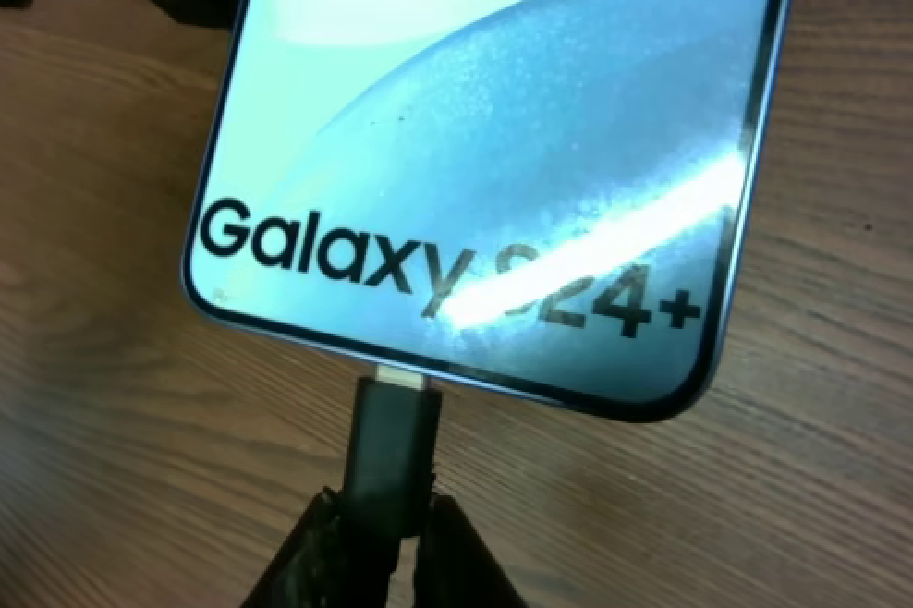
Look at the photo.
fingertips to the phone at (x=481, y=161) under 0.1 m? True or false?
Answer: true
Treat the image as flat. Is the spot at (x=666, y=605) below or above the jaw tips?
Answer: below
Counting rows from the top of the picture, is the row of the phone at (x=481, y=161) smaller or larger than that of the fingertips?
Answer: smaller
